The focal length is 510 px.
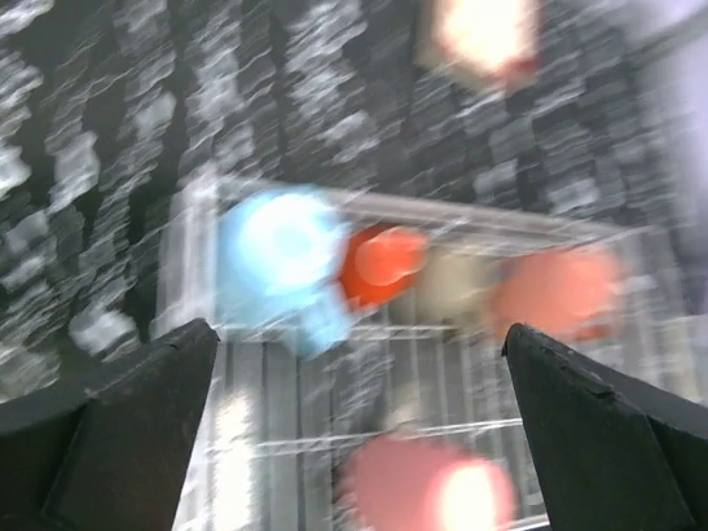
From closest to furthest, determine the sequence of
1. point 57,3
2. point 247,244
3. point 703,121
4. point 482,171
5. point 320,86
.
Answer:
point 247,244, point 57,3, point 320,86, point 482,171, point 703,121

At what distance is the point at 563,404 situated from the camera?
11.1 cm

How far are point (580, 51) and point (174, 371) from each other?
0.838 m

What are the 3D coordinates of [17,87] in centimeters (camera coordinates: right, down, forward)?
(-26.7, -14.1, 40.6)

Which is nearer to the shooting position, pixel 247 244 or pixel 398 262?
pixel 247 244

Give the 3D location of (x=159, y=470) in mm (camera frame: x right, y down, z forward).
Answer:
(-44, 46, 113)

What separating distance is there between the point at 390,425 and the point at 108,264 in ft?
0.908

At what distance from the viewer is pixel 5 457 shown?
2.56 inches

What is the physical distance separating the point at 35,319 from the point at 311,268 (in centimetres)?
21.8

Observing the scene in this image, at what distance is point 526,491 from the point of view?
50.5cm

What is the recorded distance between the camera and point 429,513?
0.292m

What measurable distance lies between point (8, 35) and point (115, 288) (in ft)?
0.738

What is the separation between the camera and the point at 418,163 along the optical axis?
0.562m

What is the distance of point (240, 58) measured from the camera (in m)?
0.501

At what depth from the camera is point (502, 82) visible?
2.175ft

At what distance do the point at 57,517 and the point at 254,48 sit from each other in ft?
1.669

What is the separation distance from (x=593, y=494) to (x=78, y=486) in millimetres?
92

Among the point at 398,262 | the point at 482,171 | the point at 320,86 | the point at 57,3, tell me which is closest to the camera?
the point at 398,262

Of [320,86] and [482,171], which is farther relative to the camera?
[482,171]

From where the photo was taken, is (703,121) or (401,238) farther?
(703,121)

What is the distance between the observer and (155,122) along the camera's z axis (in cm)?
44.6

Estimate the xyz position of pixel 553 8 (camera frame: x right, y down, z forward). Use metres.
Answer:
(0.309, -0.399, 0.769)

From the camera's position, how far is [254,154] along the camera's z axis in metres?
0.479
